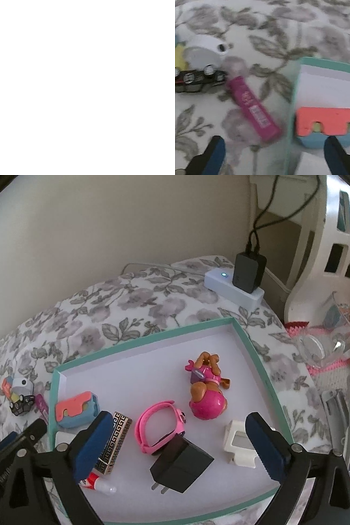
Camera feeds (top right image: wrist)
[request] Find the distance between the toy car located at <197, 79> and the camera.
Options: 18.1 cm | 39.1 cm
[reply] 18.1 cm
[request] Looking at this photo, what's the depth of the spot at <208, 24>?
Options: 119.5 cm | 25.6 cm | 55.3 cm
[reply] 25.6 cm
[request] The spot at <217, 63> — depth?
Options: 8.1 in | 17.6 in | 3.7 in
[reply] 8.1 in
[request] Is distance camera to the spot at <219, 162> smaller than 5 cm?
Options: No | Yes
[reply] No
